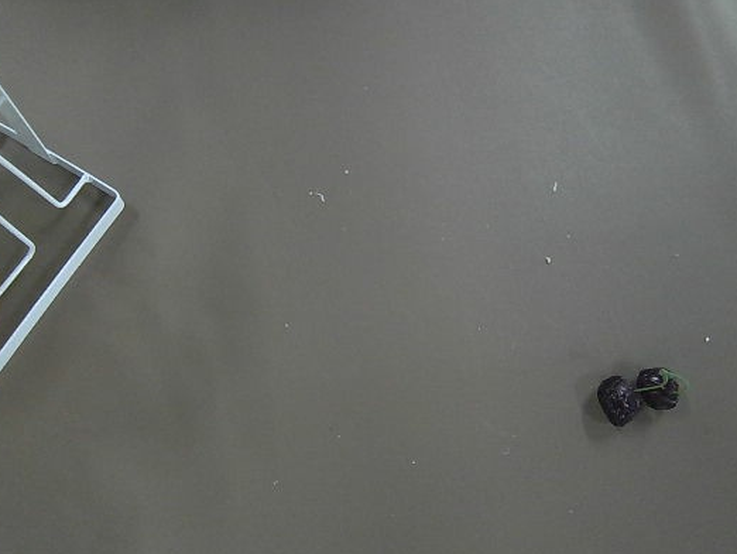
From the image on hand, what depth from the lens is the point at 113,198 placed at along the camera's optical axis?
425 mm

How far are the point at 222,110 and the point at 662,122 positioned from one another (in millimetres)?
321

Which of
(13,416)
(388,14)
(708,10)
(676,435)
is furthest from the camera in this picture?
(708,10)

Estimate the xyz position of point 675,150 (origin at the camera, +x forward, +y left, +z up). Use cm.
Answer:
(49.1, -22.4, 9.2)

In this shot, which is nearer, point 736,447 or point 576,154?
point 736,447

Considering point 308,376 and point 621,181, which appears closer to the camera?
point 308,376

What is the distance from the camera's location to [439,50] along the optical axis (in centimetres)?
49.2

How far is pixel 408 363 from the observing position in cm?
41.8

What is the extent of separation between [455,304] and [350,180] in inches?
4.35

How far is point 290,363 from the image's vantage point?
16.07 inches

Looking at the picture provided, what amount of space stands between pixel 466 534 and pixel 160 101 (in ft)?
1.138

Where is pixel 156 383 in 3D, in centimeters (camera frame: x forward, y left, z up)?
(39.4, 13.0, -6.5)

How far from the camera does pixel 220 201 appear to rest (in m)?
0.435

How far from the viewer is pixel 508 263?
447 millimetres

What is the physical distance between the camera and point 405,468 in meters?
0.398

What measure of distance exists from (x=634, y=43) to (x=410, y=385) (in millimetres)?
320

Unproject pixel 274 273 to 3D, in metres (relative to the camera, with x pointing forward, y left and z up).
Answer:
(0.425, 0.061, 0.002)

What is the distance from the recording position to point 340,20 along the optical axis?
48.9 centimetres

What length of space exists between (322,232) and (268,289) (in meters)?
0.053

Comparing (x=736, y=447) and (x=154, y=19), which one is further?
(x=154, y=19)

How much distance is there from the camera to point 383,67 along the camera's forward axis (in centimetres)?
48.1

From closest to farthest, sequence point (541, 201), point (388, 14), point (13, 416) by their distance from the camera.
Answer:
point (13, 416)
point (541, 201)
point (388, 14)

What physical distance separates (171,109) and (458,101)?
203 mm
